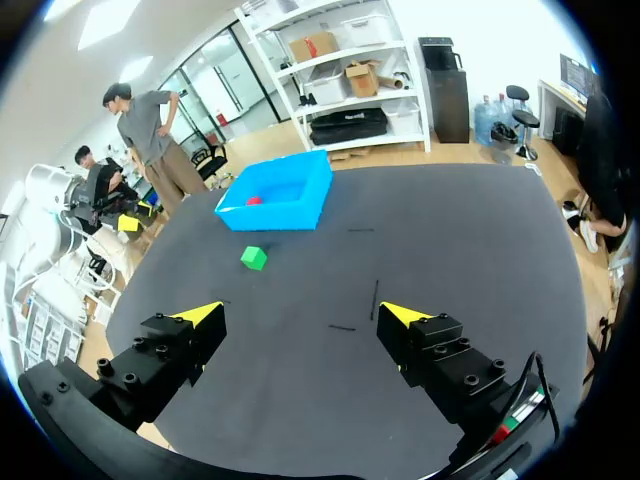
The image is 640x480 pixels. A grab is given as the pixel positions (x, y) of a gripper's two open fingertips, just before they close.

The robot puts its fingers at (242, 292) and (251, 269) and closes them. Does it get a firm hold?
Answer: No

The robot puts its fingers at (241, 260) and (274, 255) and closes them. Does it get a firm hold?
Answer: Yes

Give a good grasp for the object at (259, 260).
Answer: [[248, 270], [265, 250]]

